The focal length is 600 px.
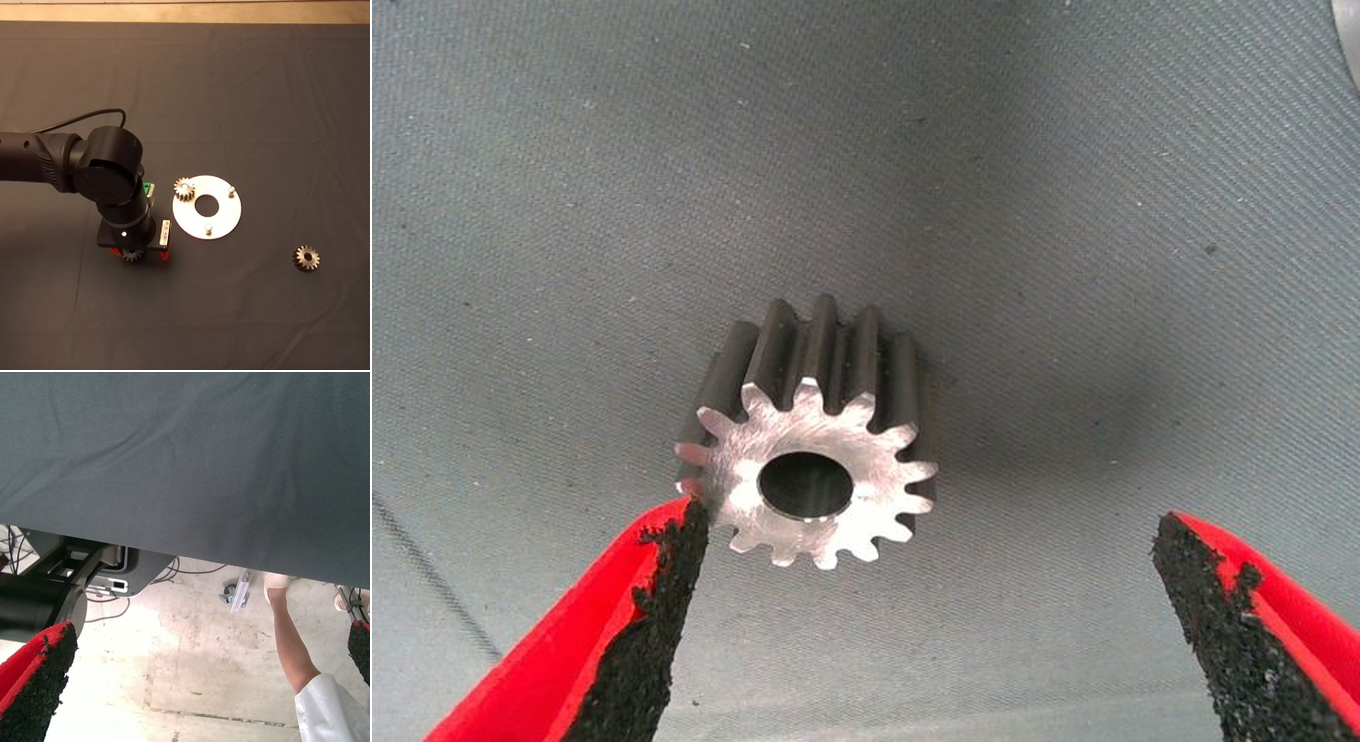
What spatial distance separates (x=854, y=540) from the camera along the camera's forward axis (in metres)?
0.095

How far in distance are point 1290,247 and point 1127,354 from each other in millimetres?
32

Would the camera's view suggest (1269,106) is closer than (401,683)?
Yes

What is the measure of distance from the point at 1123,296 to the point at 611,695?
0.095 m

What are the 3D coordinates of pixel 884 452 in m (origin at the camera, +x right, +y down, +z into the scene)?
(0.001, 0.010, 0.083)

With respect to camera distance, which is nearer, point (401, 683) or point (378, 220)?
point (378, 220)

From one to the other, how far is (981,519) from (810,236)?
0.075 m

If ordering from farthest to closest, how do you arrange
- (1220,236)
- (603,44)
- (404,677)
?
(404,677) → (1220,236) → (603,44)

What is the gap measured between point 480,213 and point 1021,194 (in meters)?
0.083

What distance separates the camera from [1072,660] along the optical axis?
6.64 inches

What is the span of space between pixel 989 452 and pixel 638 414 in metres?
0.069

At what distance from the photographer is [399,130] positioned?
0.084 m

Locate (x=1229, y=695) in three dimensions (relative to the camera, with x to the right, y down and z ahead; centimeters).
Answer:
(4.5, 4.0, 7.5)

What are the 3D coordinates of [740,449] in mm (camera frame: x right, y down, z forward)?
(-19, 10, 83)

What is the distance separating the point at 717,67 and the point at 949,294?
0.049 m

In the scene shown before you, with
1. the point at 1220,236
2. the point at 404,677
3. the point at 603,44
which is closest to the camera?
the point at 603,44

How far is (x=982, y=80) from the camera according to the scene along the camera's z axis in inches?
3.32

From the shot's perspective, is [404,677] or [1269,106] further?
[404,677]

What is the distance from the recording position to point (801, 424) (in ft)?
0.264

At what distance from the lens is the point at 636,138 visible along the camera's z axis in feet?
0.281

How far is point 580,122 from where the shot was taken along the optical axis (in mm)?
84

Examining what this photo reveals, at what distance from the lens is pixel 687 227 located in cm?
9.3

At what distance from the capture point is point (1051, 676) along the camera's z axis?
172 mm
